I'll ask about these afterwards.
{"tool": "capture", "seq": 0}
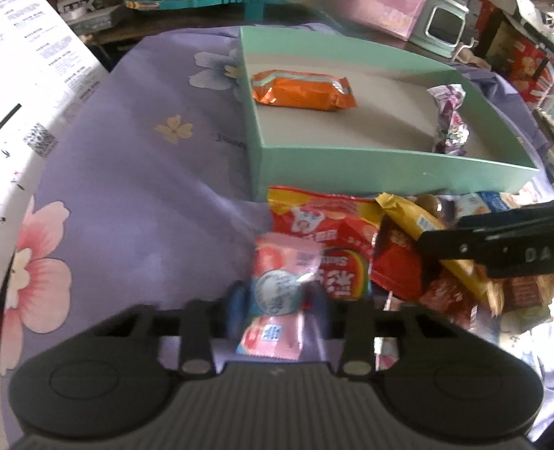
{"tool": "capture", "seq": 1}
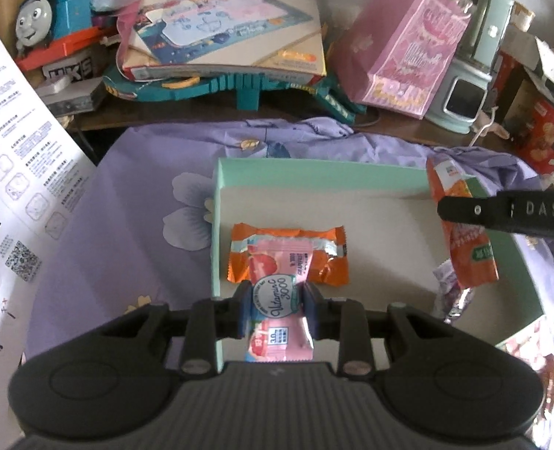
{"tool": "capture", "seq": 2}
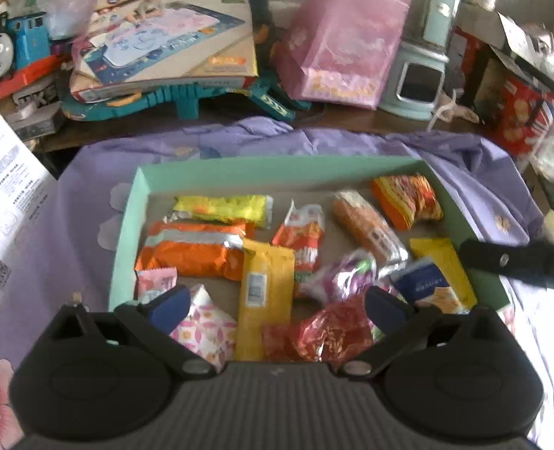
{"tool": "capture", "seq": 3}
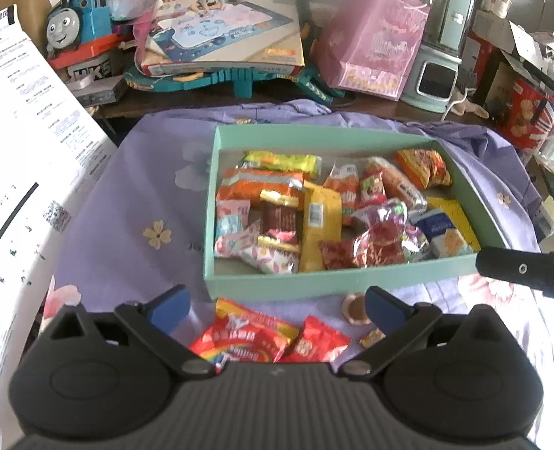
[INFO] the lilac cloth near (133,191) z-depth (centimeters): 34.6
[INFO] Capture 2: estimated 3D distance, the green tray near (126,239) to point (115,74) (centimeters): 29.5
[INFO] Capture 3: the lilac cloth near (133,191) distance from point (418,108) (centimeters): 67.7
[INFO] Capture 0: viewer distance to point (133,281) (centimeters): 16.2
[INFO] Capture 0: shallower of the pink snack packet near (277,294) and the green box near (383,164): pink snack packet
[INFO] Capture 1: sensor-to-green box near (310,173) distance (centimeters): 30.3
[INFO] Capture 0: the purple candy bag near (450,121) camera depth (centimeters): 23.4
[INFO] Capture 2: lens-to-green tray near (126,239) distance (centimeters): 22.9
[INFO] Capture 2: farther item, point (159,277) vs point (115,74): point (115,74)
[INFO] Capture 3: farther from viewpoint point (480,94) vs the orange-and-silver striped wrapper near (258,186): point (480,94)
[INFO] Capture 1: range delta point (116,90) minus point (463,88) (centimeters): -10.7
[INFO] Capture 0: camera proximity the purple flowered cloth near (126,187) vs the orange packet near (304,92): purple flowered cloth
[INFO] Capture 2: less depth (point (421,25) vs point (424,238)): point (424,238)
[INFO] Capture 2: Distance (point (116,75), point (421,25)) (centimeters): 57.2
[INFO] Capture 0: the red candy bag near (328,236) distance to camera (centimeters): 17.7
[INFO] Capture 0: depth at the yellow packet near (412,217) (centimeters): 18.3
